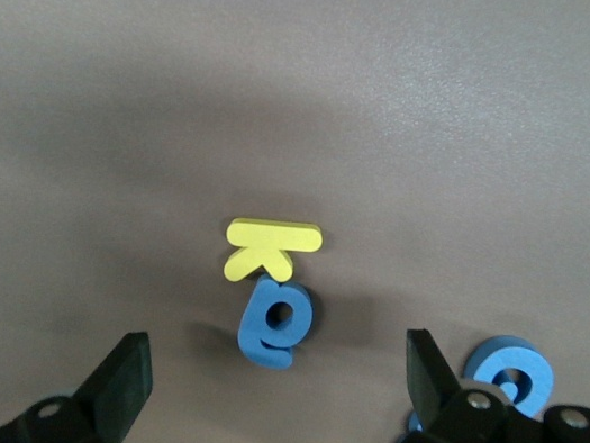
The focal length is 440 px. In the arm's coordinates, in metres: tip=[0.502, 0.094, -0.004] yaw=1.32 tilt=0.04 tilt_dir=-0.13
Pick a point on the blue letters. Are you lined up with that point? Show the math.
Blue letters: pixel (274, 322)
Spot straight below the gripper: (279, 337)
Offset right in the image ~ -0.001 m
Offset up in the image ~ 0.005 m
Image right, in the arm's axes = (cos(yaw), sin(yaw)) = (cos(1.32), sin(1.32)) = (0.248, 0.969)
Image up, in the arm's axes = (-sin(yaw), cos(yaw)) = (-0.969, 0.248)
Move = offset right * image right + offset up * image up = -0.001 * (0.248, 0.969) + 0.005 * (-0.969, 0.248) = (-0.005, 0.000) m
Goal = tip + move = (0.502, 0.094) + (-0.005, 0.000) = (0.497, 0.094) m
Distance to move = sqrt((-0.005)**2 + 0.000**2) = 0.005 m
Lined up (within 0.02 m)? 0.005 < 0.02, so yes
